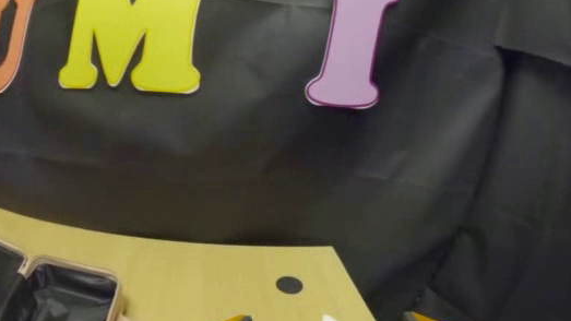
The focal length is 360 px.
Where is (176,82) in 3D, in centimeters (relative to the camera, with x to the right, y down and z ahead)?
(-22.3, -17.7, 65.4)

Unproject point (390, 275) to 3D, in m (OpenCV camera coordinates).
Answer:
(0.303, 0.389, 0.931)

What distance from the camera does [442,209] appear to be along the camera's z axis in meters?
0.87

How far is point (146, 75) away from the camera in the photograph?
64.2 cm

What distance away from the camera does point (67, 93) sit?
2.106 feet

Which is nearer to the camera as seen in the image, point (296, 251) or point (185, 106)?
point (185, 106)

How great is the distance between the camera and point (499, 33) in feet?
2.41

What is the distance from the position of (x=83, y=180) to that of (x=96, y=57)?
31.9cm

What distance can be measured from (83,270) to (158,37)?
0.52m

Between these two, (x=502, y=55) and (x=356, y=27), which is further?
(x=502, y=55)

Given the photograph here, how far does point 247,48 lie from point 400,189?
0.53 metres

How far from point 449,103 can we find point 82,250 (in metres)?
0.98

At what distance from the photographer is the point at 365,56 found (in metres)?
0.67

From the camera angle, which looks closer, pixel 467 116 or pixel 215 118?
pixel 215 118

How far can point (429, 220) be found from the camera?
0.88 m

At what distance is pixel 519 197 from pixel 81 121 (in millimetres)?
1086

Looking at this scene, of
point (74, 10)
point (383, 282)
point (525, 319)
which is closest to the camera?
point (74, 10)

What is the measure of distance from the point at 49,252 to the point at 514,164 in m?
1.19

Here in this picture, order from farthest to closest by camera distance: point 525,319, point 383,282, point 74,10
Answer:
1. point 383,282
2. point 525,319
3. point 74,10

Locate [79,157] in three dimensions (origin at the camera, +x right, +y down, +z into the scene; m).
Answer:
(-0.481, -0.009, 0.692)

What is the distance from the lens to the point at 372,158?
79.0 centimetres

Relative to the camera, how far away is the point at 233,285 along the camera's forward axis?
26.18 inches

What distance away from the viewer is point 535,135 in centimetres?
69.7
